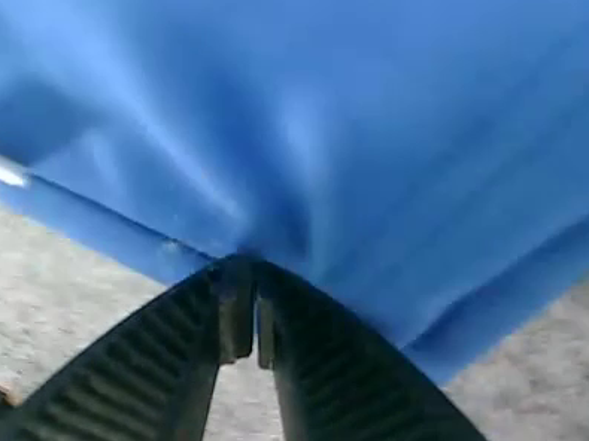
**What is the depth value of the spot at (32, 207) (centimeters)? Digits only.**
14.7

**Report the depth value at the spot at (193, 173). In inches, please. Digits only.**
4.6

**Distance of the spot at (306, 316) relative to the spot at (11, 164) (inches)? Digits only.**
2.8

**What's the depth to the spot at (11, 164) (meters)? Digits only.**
0.139

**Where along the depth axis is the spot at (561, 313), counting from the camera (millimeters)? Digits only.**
119

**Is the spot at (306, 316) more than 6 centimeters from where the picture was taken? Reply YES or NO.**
YES

